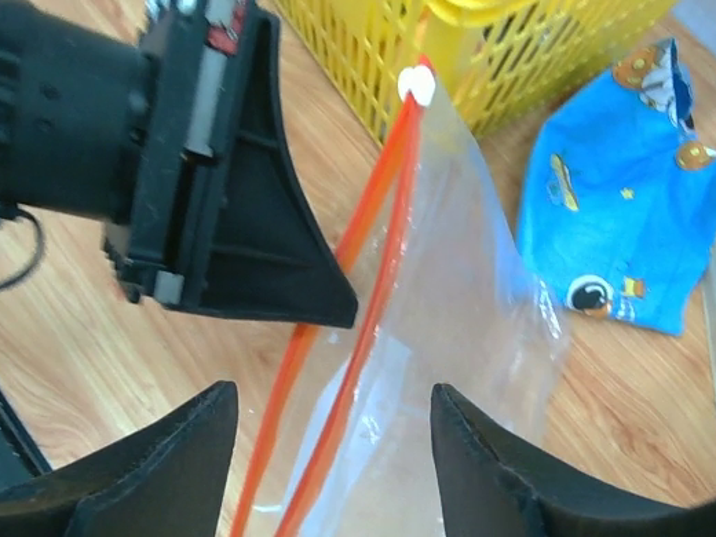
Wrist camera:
Question: How much is the width of the white slider?
Answer: ~17 mm

Question: What's the distance from my viewpoint to the white slider?
Answer: ~229 mm

